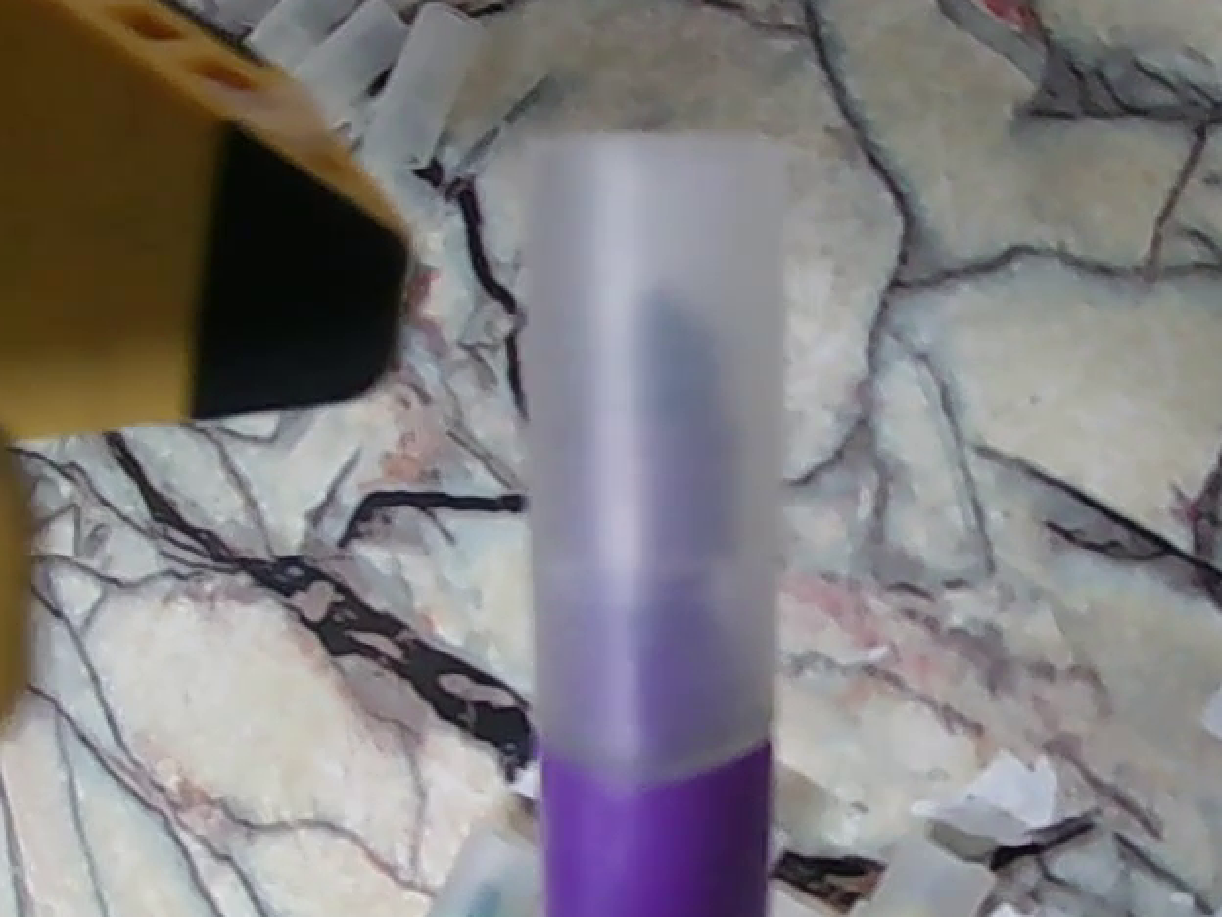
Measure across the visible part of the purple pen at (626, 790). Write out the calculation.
True span ≈ 1.3 cm
Opposite edges: (545, 790), (770, 790)
Span in pixels = 770 − 545 = 225 px
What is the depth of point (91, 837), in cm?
26.0
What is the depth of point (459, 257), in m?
0.27
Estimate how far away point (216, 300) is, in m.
0.12
